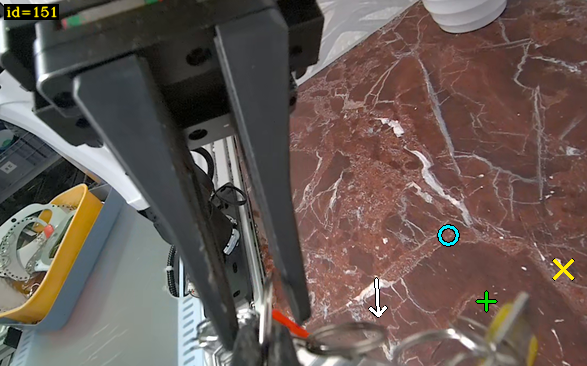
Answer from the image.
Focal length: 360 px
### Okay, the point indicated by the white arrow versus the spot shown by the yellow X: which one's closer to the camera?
The spot shown by the yellow X.

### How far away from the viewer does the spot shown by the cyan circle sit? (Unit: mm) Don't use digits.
Three hundred ninety-four millimetres.

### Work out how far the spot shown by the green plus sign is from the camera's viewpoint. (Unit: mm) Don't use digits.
Three hundred fifty millimetres.

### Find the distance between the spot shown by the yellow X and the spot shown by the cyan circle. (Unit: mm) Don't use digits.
Ninety-one millimetres.

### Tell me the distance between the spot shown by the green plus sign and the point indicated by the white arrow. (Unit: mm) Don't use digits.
Ninety-six millimetres.

